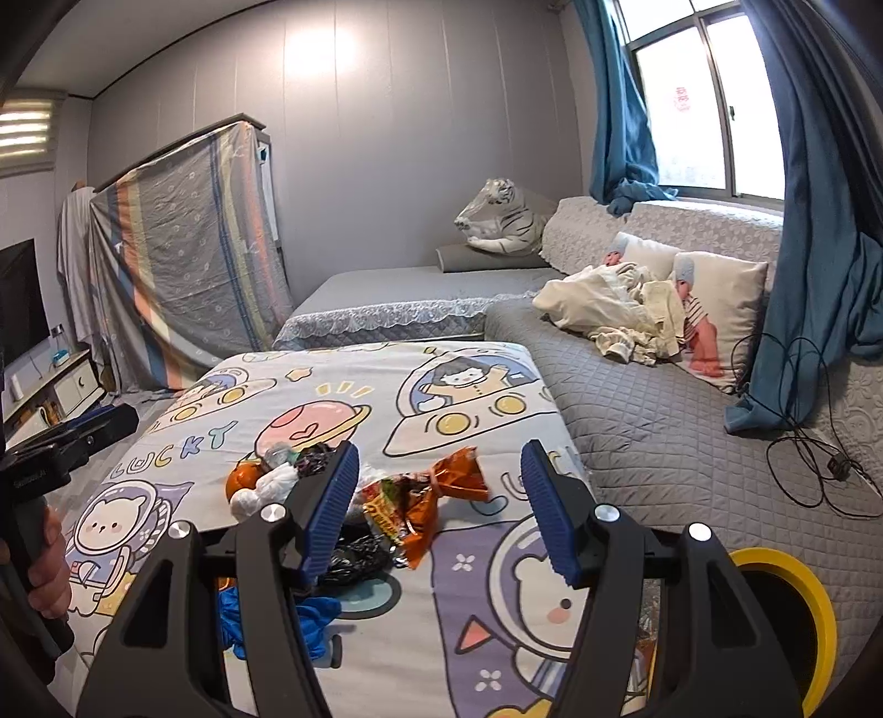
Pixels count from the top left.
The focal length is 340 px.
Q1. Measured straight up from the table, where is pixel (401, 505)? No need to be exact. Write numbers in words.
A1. one inch

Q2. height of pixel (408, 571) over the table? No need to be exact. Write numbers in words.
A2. zero inches

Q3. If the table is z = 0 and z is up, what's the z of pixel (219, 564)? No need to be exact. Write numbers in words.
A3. eight inches

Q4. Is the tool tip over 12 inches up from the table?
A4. no

